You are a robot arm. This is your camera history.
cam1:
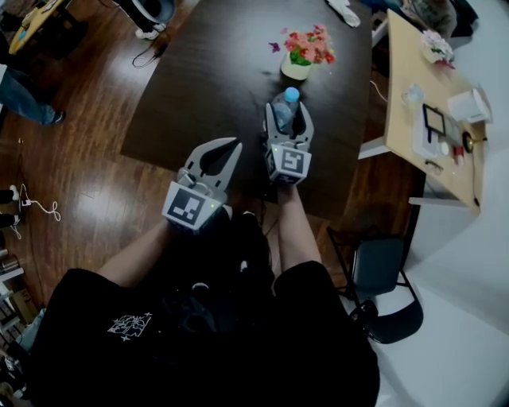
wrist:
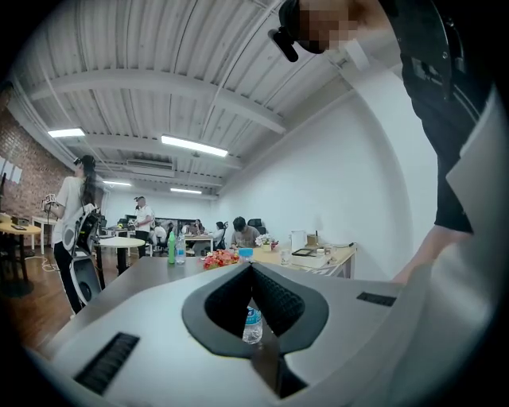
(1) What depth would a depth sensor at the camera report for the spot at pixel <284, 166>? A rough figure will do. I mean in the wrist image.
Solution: Approximately 2.3 m.
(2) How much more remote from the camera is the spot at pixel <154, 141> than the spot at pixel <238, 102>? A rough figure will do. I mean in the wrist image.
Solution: Approximately 0.8 m.
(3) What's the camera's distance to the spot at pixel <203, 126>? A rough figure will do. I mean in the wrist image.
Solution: Approximately 1.7 m.
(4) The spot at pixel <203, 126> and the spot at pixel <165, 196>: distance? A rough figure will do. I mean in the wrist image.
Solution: Approximately 4.2 m.
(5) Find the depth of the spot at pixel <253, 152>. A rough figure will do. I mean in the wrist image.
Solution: Approximately 3.1 m.
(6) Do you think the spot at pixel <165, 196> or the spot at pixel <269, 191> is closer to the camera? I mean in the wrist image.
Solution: The spot at pixel <269, 191>.
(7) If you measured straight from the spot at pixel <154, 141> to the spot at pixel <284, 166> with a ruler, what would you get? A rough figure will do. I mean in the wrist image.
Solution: Approximately 3.2 m.
